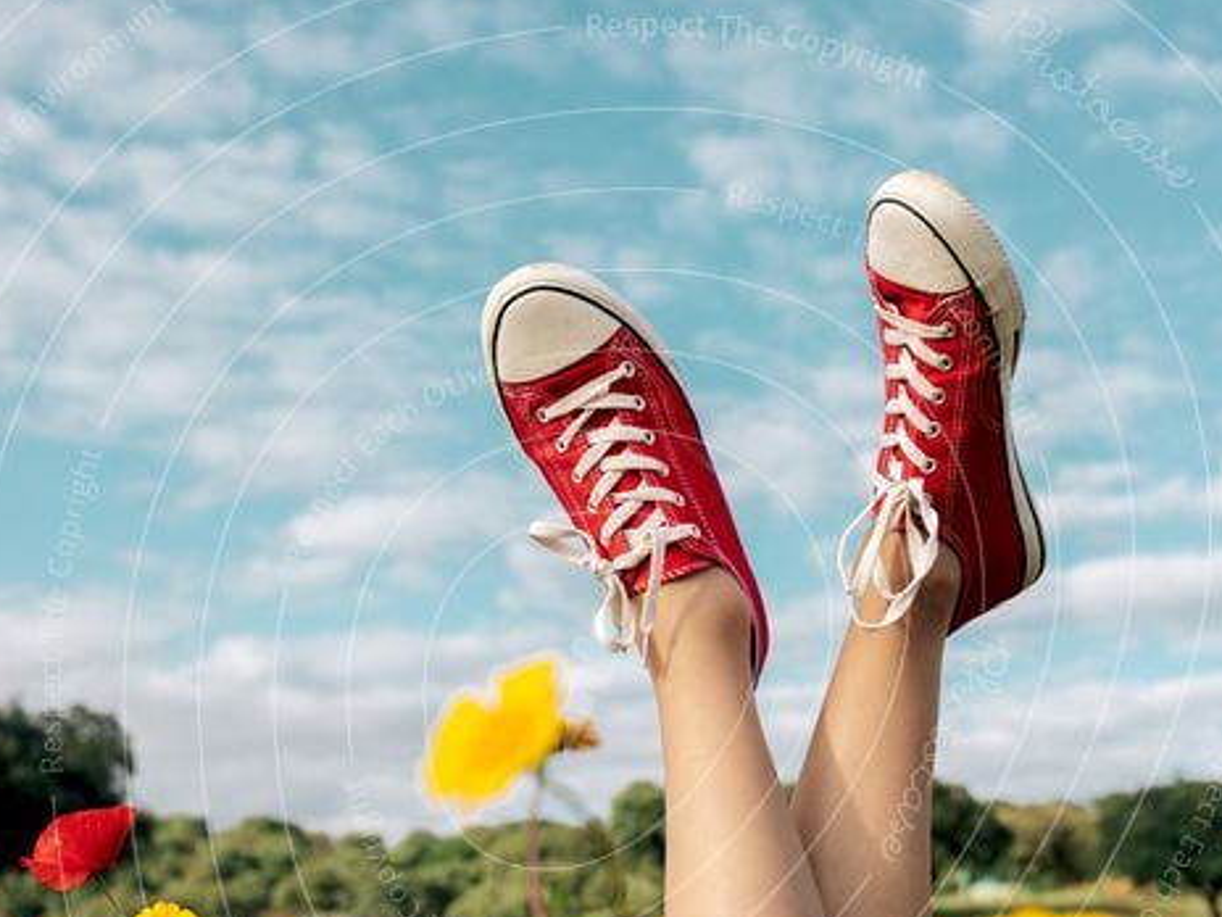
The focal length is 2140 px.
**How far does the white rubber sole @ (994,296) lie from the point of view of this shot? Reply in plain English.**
About 104.4 centimeters from the camera.

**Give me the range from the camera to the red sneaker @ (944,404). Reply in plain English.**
The camera is 105.0 centimeters from the red sneaker @ (944,404).

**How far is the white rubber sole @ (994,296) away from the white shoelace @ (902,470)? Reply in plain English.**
Close to 9.7 centimeters.

